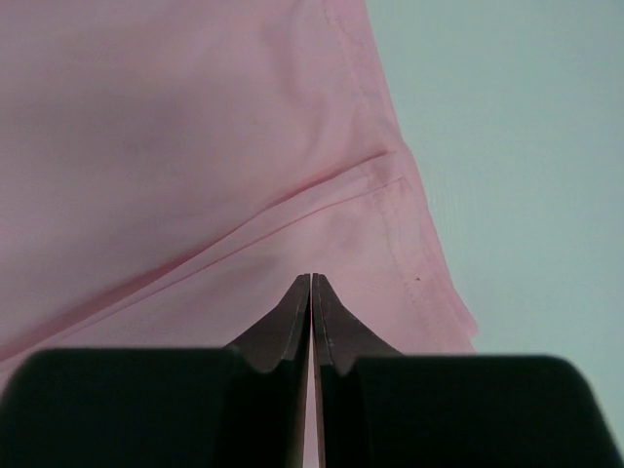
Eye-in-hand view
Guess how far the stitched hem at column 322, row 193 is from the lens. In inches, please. 7.5 in
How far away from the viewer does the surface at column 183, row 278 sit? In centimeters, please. 17.6 cm
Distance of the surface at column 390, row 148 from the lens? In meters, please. 0.199 m
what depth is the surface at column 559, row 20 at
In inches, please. 9.1 in
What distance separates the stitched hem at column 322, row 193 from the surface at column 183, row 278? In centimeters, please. 7.8 cm
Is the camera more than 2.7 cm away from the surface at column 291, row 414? yes
